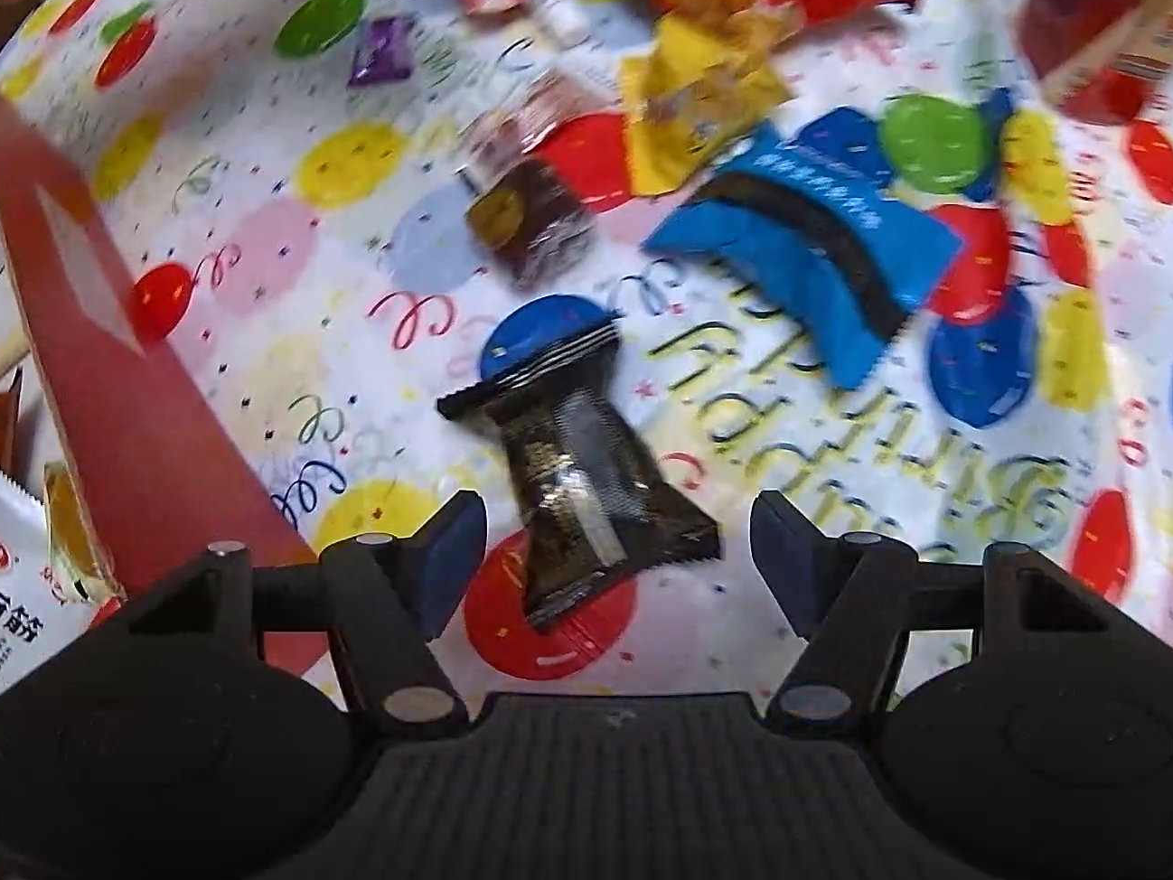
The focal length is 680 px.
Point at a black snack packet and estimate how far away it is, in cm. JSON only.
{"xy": [603, 514], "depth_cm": 16.9}
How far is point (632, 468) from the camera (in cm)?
17.4
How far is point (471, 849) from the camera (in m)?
0.038
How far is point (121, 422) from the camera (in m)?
0.129
